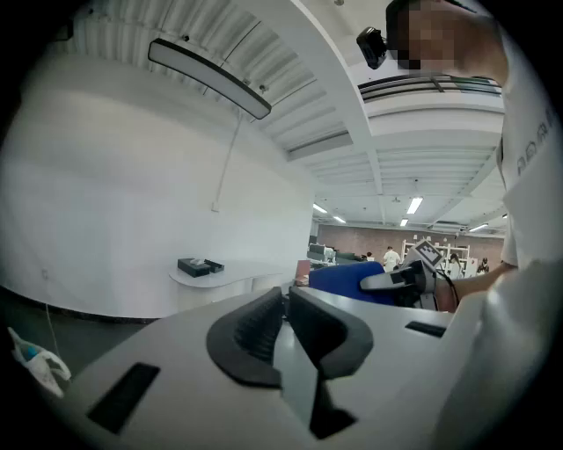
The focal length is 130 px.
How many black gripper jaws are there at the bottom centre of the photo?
Two

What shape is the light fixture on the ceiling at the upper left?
Long and narrow

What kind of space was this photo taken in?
A large indoor room, like a workshop or lab

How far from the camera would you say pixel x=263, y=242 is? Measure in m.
1.84 metres

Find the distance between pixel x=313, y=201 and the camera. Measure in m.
2.77 metres

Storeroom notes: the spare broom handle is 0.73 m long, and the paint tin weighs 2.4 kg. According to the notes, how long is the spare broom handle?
0.73 m

